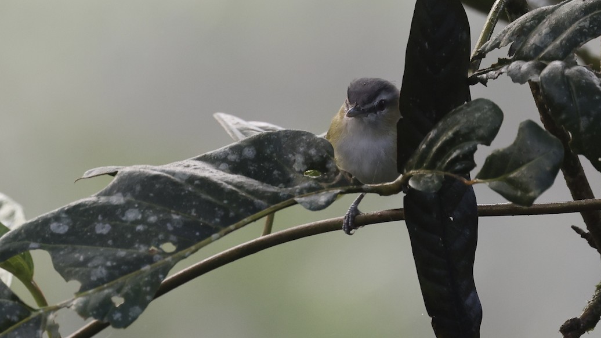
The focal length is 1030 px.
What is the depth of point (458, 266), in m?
0.275
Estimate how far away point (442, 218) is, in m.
0.272
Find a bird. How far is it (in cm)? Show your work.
Location: (366, 136)
Endpoints: (351, 233), (373, 78)
Apparent span = √((373 − 351)² + (233 − 78)²) = 157 px
Actual span ≈ 6.6 cm
Depth = focal length × actual span / apparent span = 1030 × 6.6 / 157 = 43.3 cm
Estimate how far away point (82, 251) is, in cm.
25.6
